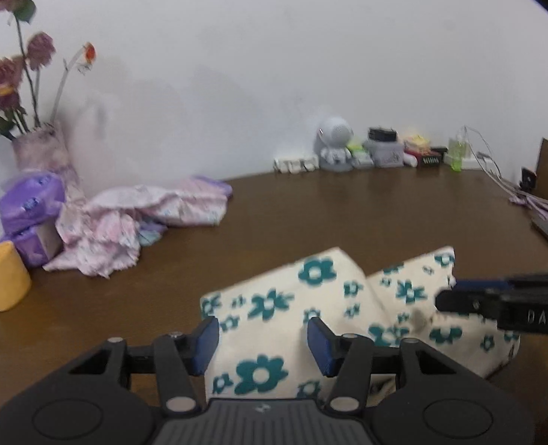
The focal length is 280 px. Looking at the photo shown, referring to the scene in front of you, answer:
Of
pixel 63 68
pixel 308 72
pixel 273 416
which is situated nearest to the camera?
pixel 273 416

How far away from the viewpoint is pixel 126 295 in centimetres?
29.8

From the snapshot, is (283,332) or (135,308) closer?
(283,332)

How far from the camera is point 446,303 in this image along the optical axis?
186 mm

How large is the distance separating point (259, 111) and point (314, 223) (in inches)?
13.96

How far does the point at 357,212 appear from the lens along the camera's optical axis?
459 mm

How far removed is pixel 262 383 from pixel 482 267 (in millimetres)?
342

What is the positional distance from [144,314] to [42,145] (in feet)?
1.42

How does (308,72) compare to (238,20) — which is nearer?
(238,20)

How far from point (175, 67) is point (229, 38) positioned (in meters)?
0.14

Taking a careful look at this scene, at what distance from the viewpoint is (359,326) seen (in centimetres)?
16.5

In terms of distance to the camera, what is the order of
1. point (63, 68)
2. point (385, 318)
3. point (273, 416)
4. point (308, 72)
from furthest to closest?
1. point (308, 72)
2. point (63, 68)
3. point (385, 318)
4. point (273, 416)

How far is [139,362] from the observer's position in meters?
0.08

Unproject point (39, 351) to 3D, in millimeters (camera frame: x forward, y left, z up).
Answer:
(207, 272, -138)

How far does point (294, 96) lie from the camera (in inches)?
25.34

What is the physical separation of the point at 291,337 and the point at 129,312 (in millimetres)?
206

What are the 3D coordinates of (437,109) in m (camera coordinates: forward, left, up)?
(0.773, -0.552, 0.403)

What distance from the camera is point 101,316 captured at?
265 millimetres

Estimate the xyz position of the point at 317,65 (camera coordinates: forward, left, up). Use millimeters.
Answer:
(622, -112, 404)

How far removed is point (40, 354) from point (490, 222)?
0.73 metres

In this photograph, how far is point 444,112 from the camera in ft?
2.58

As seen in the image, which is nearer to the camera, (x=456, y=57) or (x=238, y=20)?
(x=238, y=20)

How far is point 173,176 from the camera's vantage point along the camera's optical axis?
63.6 cm
